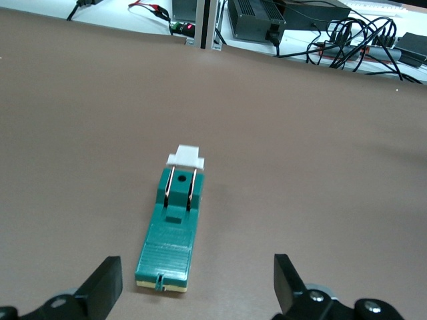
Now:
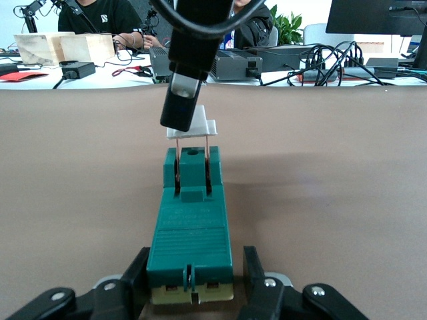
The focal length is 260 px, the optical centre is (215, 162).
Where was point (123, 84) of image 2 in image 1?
[139, 25]
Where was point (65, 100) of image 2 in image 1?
[80, 41]
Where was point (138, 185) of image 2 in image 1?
[139, 177]
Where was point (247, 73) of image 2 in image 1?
[268, 35]
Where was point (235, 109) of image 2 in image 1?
[240, 91]
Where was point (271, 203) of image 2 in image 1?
[237, 215]
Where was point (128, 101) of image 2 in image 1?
[141, 57]
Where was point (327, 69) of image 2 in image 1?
[351, 45]
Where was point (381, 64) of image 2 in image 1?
[413, 47]
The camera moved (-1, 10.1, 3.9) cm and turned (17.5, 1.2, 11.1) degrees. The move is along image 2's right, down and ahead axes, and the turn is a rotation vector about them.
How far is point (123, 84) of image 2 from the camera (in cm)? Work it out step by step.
Match in image 1: (139, 25)
Lens distortion: small
Without the rotation = (139, 25) rotated by (-17.5, -1.2, -11.1) degrees = (125, 129)
Parallax in y = 129 - 84 = 45 px
Pixels from centre = 129 - 162 = -33 px
Depth = (focal length * move down - pixels from centre * move ahead) / parallax = (260 * 10.1 - (-33) * 3.9) / 45 = (2626 - (-128.7)) / 45 = 2754.7 / 45 = 61.2 cm
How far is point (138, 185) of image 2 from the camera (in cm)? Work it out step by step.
Match in image 1: (139, 177)
Lens distortion: small
Without the rotation = (139, 177) rotated by (-17.5, -1.2, -11.1) degrees = (140, 277)
Parallax in y = 277 - 185 = 92 px
Pixels from centre = 277 - 162 = 115 px
Depth = (focal length * move down - pixels from centre * move ahead) / parallax = (260 * 10.1 - 115 * 3.9) / 92 = (2626 - 448.5) / 92 = 2177.5 / 92 = 23.7 cm
